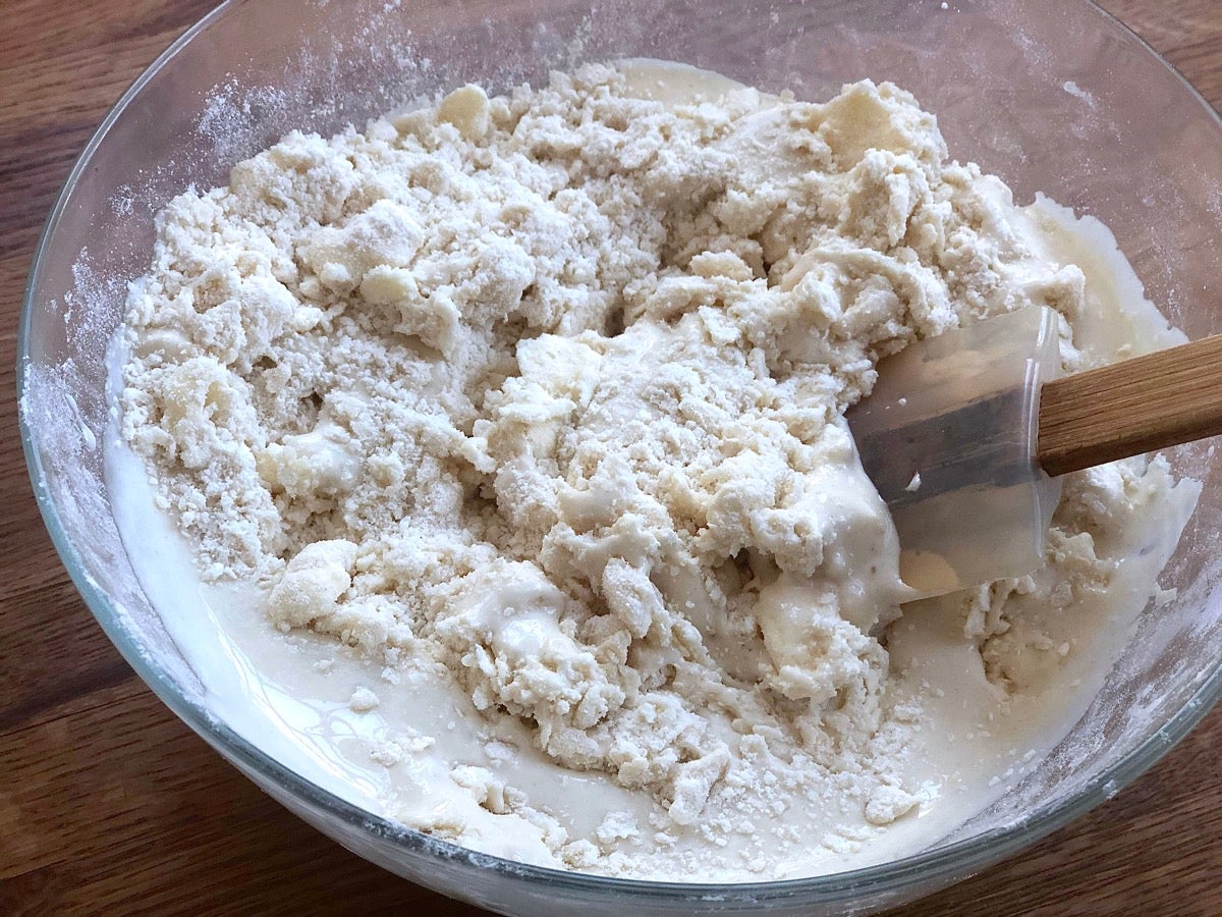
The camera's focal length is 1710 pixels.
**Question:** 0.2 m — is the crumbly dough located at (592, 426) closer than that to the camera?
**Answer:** no

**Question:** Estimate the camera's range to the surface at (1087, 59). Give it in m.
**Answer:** I'd estimate 0.363 m.

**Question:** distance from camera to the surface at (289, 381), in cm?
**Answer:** I'd say 32.8 cm.

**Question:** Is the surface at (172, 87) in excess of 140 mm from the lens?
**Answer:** yes

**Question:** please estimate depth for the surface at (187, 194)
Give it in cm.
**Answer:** It's roughly 34.3 cm from the lens.

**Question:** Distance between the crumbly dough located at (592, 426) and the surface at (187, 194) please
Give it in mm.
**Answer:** 95 mm

